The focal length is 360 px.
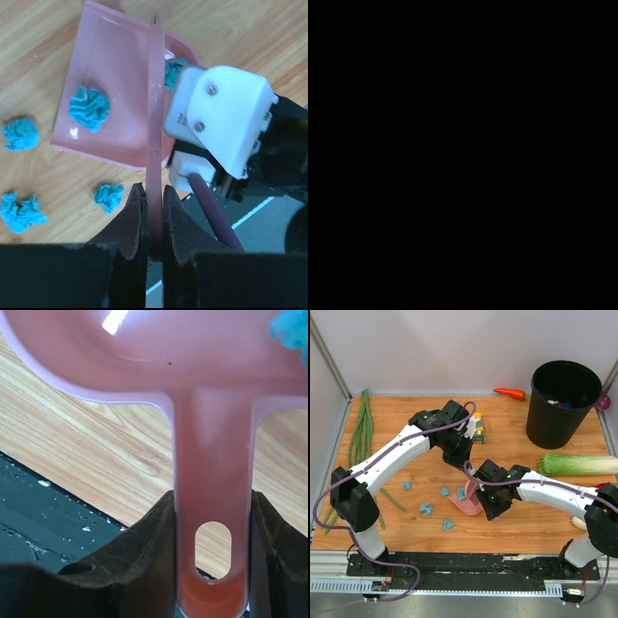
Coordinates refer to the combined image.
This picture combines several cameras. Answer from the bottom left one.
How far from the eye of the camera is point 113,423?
20.1cm

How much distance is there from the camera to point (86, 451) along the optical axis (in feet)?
0.722

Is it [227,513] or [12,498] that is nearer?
[227,513]

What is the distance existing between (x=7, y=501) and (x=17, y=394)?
92 mm

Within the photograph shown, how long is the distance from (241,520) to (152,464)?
99 mm

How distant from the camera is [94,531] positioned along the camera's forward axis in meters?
0.263

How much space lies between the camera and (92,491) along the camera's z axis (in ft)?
0.788

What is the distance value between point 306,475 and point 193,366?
9.6cm

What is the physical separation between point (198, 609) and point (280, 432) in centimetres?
9.4

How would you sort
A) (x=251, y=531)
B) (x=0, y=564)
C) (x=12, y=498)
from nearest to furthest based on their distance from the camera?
(x=0, y=564) < (x=251, y=531) < (x=12, y=498)

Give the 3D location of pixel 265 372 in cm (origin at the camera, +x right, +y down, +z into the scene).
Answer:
(3.9, -3.2, 12.1)

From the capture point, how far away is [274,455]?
18.2 centimetres

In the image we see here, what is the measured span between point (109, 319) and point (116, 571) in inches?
3.72

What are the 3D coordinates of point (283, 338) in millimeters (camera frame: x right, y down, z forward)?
(44, -43, 117)

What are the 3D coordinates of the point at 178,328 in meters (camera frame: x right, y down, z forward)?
(0.009, -0.049, 0.128)

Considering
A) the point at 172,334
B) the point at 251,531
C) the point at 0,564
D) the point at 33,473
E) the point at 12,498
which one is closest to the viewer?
the point at 0,564

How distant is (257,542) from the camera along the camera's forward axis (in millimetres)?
89

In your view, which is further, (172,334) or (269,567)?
(172,334)

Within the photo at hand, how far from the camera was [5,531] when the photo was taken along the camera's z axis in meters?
0.285

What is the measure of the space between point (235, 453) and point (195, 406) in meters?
0.020

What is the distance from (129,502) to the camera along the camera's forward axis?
23.7 cm

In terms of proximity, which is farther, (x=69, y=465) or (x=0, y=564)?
(x=69, y=465)

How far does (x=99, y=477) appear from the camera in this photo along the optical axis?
230 millimetres
